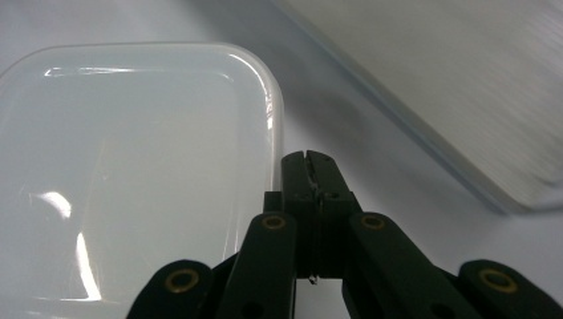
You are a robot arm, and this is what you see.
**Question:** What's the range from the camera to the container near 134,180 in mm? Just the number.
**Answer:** 174

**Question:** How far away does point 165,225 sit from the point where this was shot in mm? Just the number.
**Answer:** 166

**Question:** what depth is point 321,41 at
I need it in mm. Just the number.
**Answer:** 177

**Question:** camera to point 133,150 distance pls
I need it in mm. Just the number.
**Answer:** 179

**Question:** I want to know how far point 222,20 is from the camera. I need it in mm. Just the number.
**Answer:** 198

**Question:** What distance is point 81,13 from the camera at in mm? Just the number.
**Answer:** 211

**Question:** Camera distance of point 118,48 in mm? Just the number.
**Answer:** 198

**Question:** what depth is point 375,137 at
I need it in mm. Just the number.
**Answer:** 167

